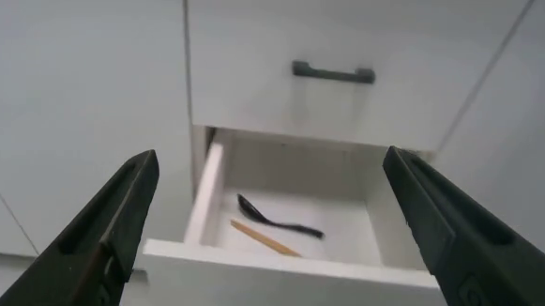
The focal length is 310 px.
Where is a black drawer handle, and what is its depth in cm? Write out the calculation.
Position in the image: (362, 76)
Endpoints: (292, 67), (374, 77)
Apparent size = √((374 − 292)² + (77 − 67)²) = 83 px
Actual size ≈ 10.3 cm
Depth = focal length × actual size / apparent size = 310 × 10.3 / 83 = 38.5 cm
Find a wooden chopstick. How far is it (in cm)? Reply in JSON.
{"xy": [268, 242], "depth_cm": 52.3}
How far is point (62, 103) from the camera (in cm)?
44.5
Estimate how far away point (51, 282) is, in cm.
6.9
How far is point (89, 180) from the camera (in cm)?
54.8
